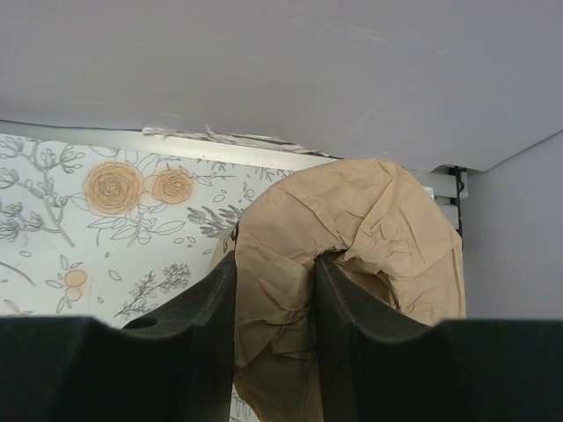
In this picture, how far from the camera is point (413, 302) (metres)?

0.132 meters

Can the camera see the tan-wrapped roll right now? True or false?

true

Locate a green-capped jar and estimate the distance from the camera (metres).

This photo doesn't show any green-capped jar.

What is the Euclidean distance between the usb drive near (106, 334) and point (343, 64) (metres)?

I can't find the usb drive in this picture.

